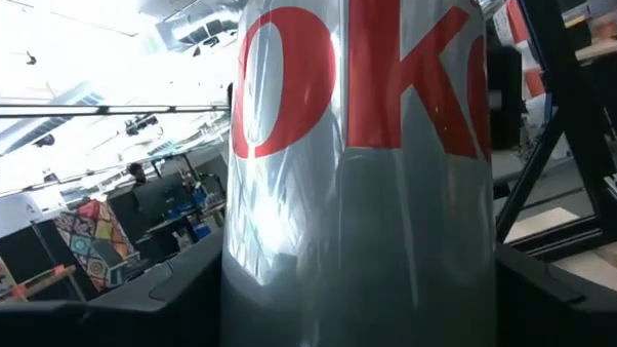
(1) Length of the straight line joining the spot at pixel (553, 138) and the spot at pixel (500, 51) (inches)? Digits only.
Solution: 16.6
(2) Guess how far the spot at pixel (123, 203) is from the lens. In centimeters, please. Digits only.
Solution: 416.9
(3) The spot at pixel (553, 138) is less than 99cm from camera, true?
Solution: yes
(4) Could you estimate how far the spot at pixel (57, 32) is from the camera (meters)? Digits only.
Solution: 2.944
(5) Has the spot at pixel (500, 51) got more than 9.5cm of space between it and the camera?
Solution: yes
